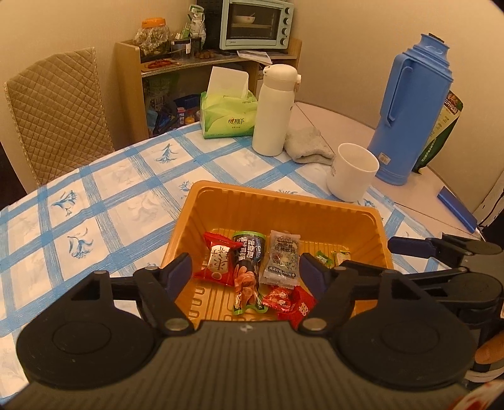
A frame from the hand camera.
the white flask/the grey cloth closer to camera - the white flask
the white flask physical width - 6.4 centimetres
the blue thermos jug depth from viewpoint - 31.5 centimetres
the orange tray observed depth - 32.9 centimetres
